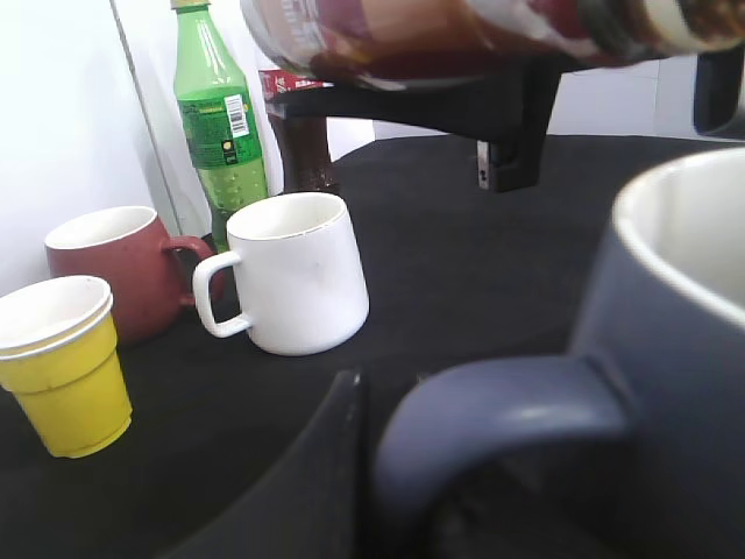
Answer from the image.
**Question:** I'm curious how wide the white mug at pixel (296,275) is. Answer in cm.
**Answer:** ~11 cm

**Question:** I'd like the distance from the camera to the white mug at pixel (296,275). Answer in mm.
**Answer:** ~362 mm

